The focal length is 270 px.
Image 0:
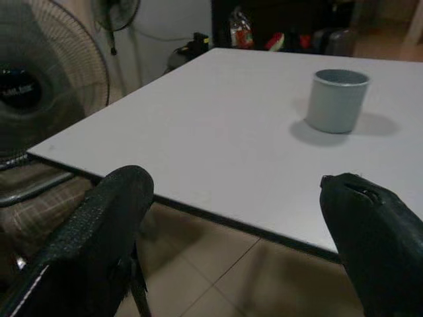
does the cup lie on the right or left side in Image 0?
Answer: Right
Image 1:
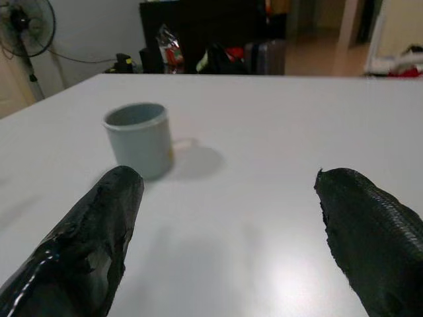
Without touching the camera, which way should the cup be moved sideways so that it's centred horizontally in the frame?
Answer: Right
